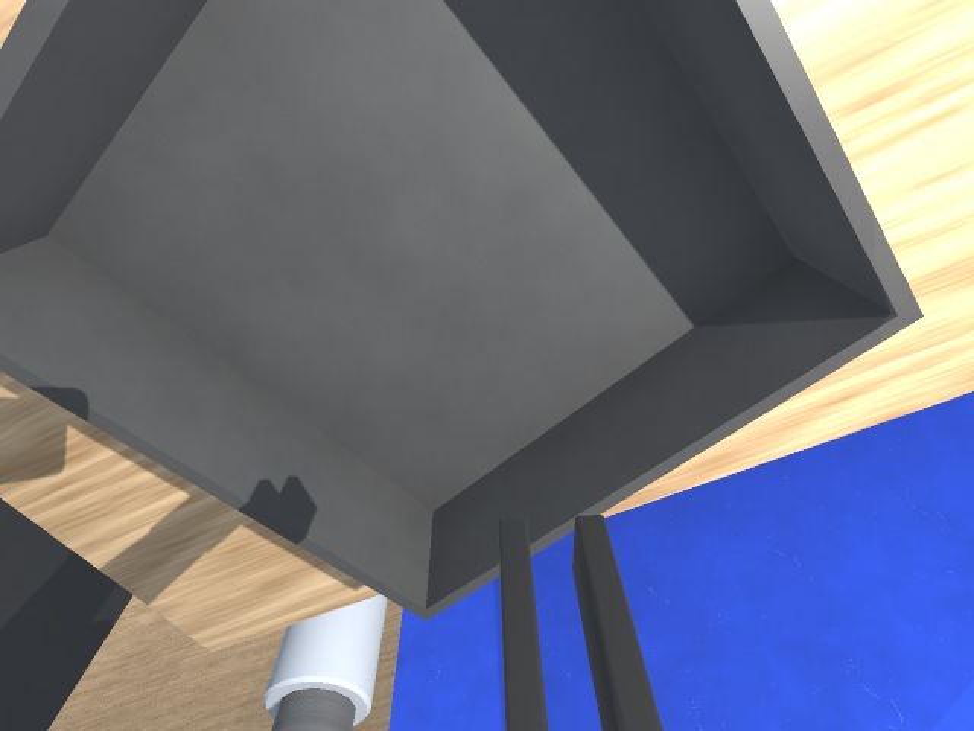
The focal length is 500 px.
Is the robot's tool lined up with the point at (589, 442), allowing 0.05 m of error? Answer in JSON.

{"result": false}

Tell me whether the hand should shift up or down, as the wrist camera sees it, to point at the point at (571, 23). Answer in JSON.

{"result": "up"}

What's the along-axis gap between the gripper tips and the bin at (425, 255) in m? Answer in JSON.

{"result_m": 0.167}

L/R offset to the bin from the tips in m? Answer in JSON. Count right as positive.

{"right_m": -0.042}

